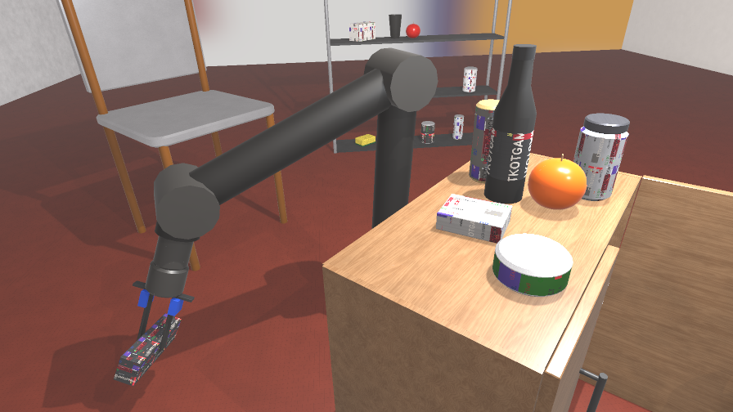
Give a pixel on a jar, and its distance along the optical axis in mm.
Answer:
[601,153], 621 mm

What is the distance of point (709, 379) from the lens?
80.5 cm

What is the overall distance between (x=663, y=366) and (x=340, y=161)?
1.617m

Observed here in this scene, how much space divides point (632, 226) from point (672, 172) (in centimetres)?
151.9

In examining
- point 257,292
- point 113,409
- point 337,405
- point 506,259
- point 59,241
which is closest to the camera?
point 506,259

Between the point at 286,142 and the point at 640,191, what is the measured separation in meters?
0.643

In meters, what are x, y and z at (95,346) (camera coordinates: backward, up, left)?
(-1.107, -0.369, 0.713)

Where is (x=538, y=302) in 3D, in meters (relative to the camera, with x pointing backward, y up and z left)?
(-0.464, -0.106, -0.190)

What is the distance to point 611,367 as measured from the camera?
918mm

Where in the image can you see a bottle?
(512,131)

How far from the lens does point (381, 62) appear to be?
0.831 meters

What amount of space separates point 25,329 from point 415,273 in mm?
1228

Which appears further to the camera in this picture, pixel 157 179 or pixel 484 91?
pixel 484 91

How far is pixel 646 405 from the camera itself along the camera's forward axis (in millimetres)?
905

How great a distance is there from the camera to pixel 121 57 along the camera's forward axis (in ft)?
4.544

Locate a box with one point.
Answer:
(145, 351)

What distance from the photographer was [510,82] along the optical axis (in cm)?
59.7

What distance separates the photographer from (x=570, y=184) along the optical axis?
59.6 centimetres

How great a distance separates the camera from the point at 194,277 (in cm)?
135.4
